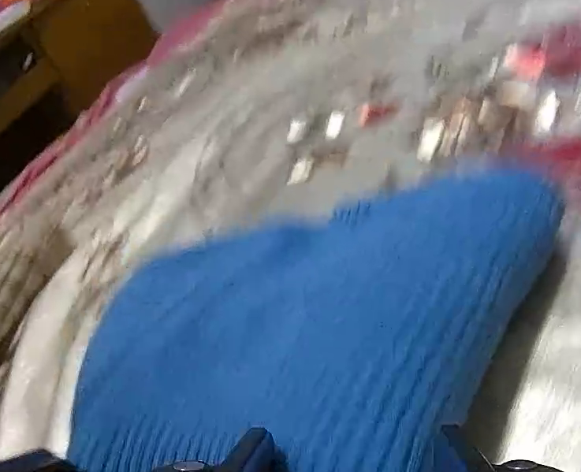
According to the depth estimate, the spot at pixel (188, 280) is 28.2 centimeters from the camera.
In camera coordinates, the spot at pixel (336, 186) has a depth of 38.9 centimeters.
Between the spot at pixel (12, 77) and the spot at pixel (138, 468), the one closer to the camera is the spot at pixel (138, 468).
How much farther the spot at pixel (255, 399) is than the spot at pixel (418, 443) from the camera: 3.6 centimeters.
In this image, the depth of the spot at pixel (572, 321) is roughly 22.0 centimeters.
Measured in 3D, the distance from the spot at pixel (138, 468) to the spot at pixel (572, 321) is 18.2 centimeters.
